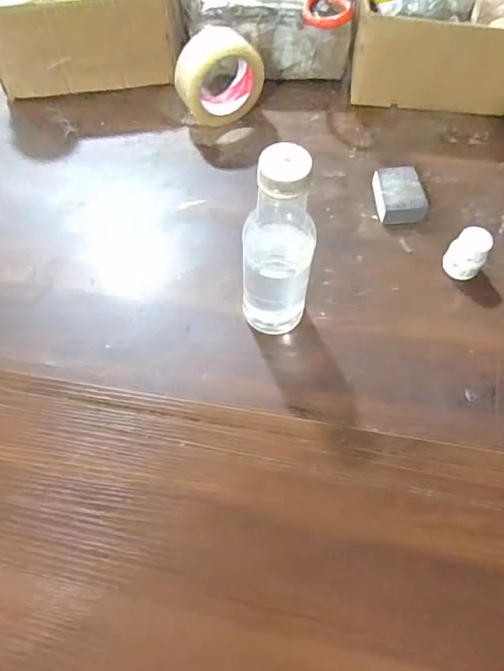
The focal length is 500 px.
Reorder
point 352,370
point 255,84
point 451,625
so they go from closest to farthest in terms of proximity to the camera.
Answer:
point 451,625, point 352,370, point 255,84

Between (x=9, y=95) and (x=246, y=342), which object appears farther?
(x=9, y=95)

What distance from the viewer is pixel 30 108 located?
2.203 ft

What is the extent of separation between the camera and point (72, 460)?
1.424ft

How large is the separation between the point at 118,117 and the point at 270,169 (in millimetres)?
409

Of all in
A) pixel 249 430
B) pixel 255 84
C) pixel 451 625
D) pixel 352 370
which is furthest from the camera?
pixel 255 84

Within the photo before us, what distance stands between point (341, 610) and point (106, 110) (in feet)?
2.137

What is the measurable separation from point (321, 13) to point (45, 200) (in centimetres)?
41.8

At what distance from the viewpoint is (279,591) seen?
0.387m

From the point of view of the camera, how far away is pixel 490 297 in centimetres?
54.7

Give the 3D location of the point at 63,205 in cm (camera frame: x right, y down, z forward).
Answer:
(-22.6, -15.6, 59.7)

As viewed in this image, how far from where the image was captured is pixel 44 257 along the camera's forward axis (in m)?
0.555

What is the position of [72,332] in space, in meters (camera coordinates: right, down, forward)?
(-0.188, -0.003, 0.520)

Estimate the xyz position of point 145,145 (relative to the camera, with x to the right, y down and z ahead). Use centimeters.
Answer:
(-14.0, -24.8, 65.1)

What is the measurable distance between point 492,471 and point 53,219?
53.6 centimetres

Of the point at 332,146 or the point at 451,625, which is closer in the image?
the point at 451,625

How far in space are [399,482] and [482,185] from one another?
406 millimetres

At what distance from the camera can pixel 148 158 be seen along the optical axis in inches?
25.17

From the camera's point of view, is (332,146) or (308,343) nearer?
(308,343)

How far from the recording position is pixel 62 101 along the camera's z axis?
26.70 inches

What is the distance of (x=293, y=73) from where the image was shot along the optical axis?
696mm

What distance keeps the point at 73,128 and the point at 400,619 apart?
2.173ft

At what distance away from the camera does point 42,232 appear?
572 mm
